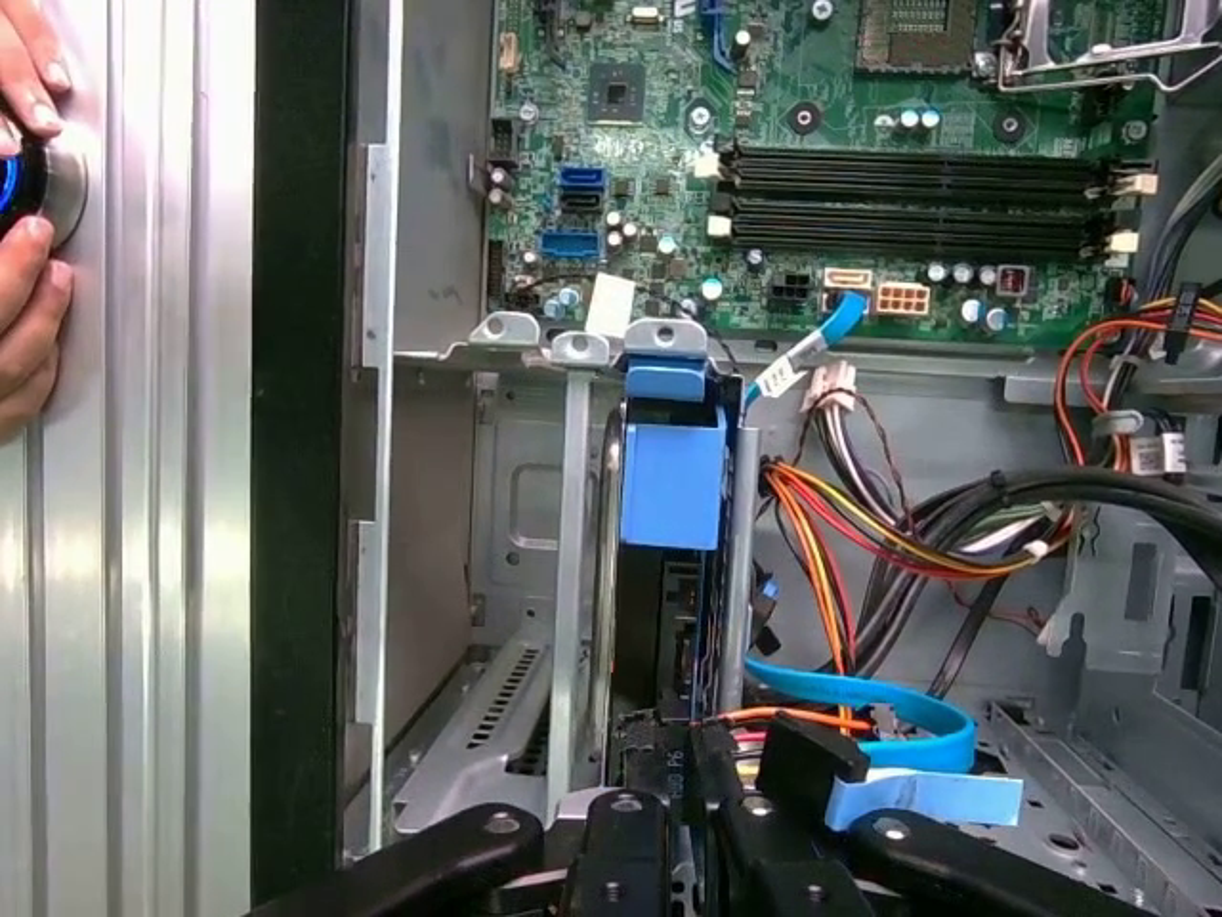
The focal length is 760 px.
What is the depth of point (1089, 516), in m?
0.251
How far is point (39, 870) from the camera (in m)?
0.373
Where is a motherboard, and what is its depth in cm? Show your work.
Location: (749, 157)
Opposite edges: (488, 155), (1152, 178)
Apparent size = sqrt((1152 - 488)^2 + (178 - 155)^2) = 664 px
Physical size: about 23.8 cm
Depth = focal length * physical size / apparent size = 760 * 23.8 / 664 = 27.2 cm
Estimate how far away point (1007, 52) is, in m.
0.274
